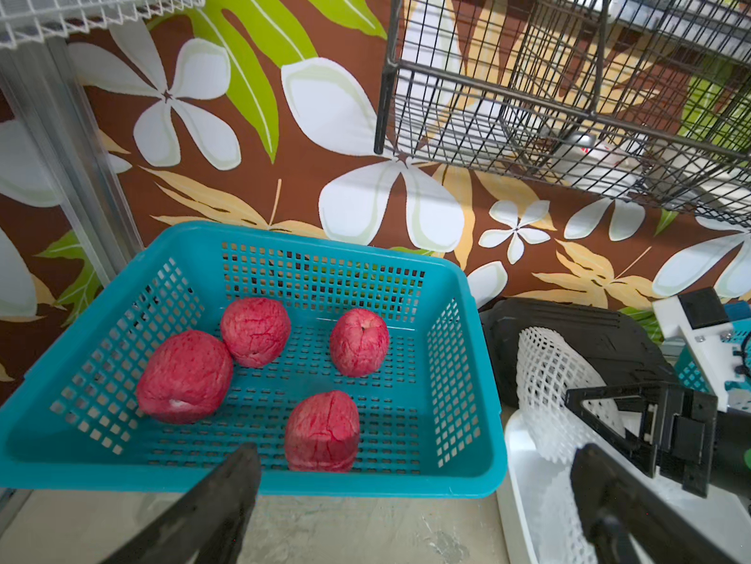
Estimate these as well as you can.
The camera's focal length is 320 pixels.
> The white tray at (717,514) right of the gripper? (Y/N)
Y
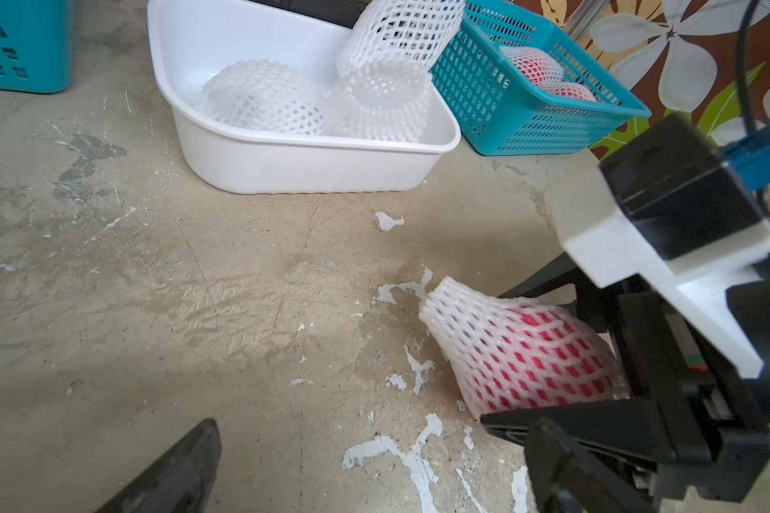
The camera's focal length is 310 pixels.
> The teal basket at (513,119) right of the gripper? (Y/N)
Y
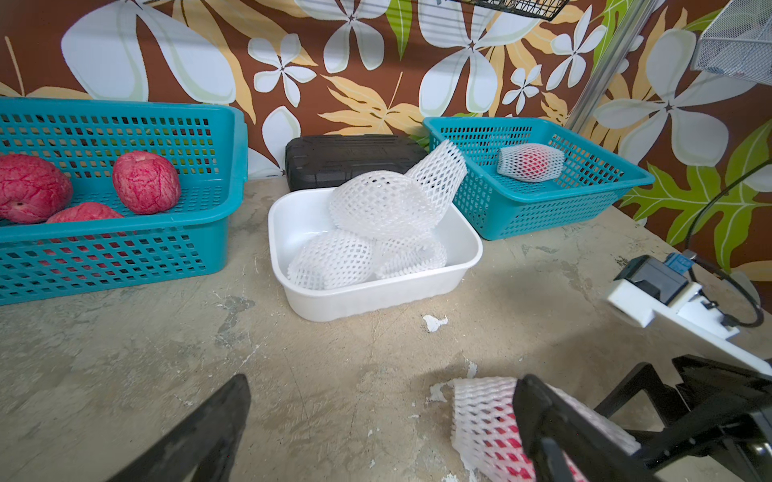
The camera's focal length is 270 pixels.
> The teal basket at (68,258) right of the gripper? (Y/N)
N
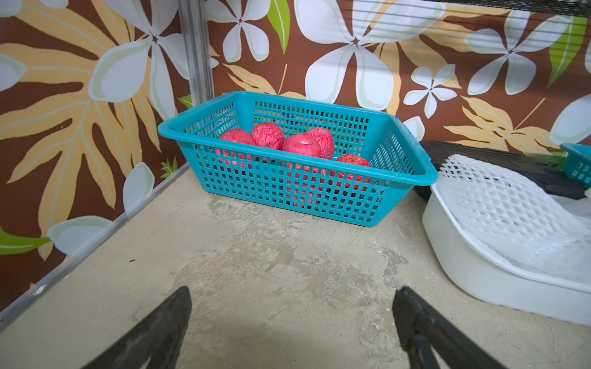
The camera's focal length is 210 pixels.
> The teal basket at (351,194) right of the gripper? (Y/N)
Y
